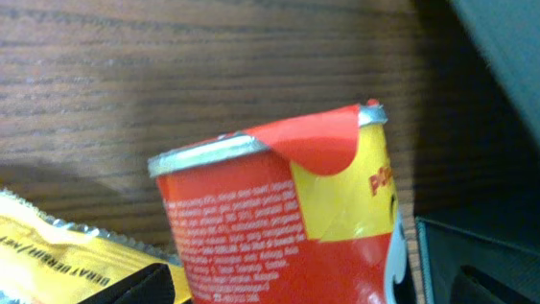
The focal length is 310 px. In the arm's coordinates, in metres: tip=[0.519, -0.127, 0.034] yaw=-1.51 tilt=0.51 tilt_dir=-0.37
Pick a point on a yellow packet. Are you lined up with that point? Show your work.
Yellow packet: pixel (60, 263)
Going straight down, the gripper lands at: (305, 281)
Gap right in the picture ≈ -0.074 m
Gap up in the picture ≈ 0.004 m
Picture right, in the arm's axes = (cos(yaw), sin(yaw)) = (cos(-1.51), sin(-1.51)) = (0.061, -0.998)
Picture up, in the arm's axes = (-sin(yaw), cos(yaw)) = (0.998, 0.061)
Move = gap right * picture right + gap up * picture up = -0.074 * (0.061, -0.998) + 0.004 * (0.998, 0.061) = (-0.001, 0.074) m
Goal = tip + move = (0.519, -0.127) + (-0.001, 0.074) = (0.518, -0.053) m
Distance to move = sqrt((-0.001)^2 + 0.074^2) = 0.074 m
Lined up (within 0.02 m)? 0.074 >= 0.02, so no
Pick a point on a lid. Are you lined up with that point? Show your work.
Lid: pixel (322, 132)
Going straight down, the gripper lands at: (305, 281)
Gap right in the picture ≈ -0.005 m (measured parallel to the ground, though from here the point appears right of the landing spot)
Gap up in the picture ≈ 0.041 m
Picture right, in the arm's axes = (cos(yaw), sin(yaw)) = (cos(-1.51), sin(-1.51)) = (0.061, -0.998)
Picture up, in the arm's axes = (-sin(yaw), cos(yaw)) = (0.998, 0.061)
Move = gap right * picture right + gap up * picture up = -0.005 * (0.061, -0.998) + 0.041 * (0.998, 0.061) = (0.041, 0.007) m
Goal = tip + move = (0.519, -0.127) + (0.041, 0.007) = (0.560, -0.120) m
Distance to move = sqrt(0.041^2 + 0.007^2) = 0.042 m
Lined up (within 0.02 m)? 0.042 >= 0.02, so no
